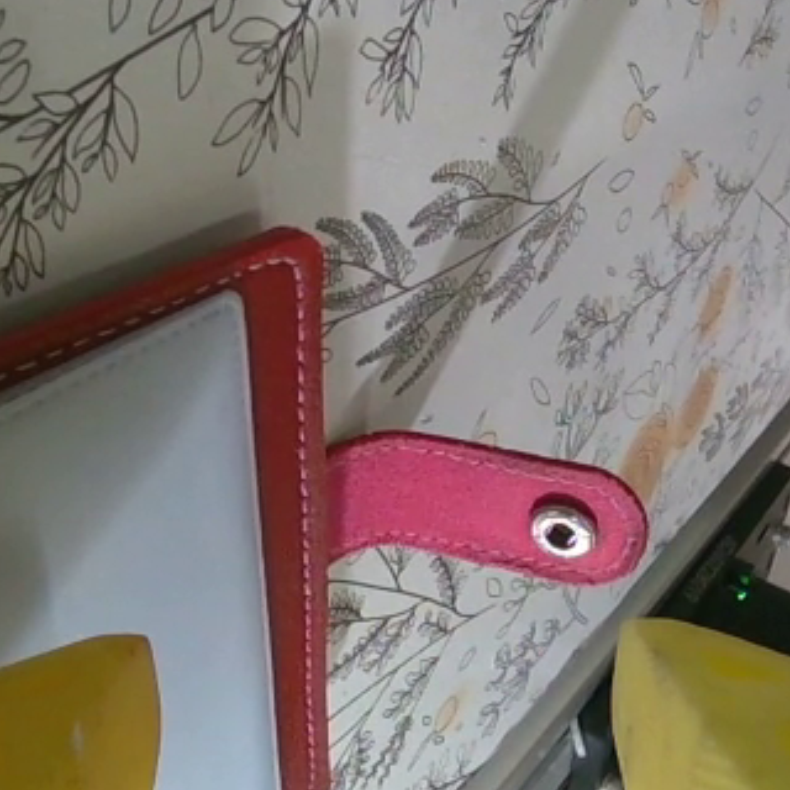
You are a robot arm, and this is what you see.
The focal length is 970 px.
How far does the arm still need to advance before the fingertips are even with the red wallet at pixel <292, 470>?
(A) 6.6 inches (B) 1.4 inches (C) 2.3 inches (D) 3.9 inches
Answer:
(B)
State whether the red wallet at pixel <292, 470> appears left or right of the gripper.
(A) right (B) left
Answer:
(B)
